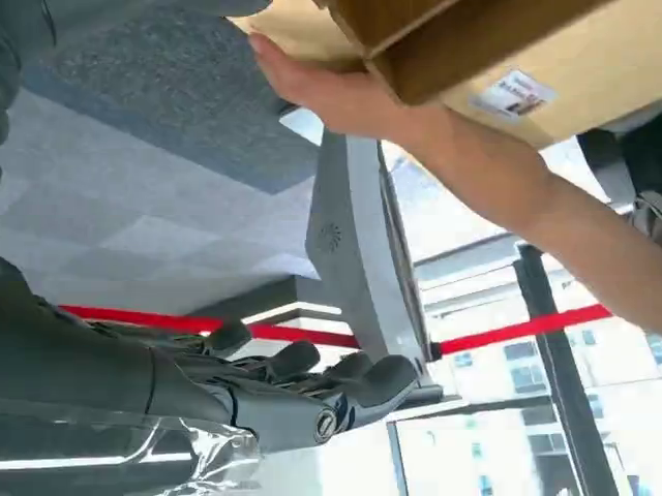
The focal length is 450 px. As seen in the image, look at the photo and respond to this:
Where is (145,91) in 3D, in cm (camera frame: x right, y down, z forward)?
(-62.8, -53.0, 147.0)

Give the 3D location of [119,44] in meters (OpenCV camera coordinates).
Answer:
(-0.627, -0.603, 1.281)

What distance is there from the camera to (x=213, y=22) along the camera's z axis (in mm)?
1273

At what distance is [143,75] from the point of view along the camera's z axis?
4.614 ft

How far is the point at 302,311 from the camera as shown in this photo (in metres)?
3.589

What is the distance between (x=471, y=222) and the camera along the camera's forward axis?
10.780ft

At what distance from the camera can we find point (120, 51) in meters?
1.301

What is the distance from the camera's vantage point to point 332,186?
148.2 cm

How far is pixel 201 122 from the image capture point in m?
1.676

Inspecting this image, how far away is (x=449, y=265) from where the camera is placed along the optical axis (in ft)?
12.650

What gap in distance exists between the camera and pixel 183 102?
5.097ft

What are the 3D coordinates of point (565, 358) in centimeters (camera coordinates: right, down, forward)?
(162.4, 76.9, 321.7)
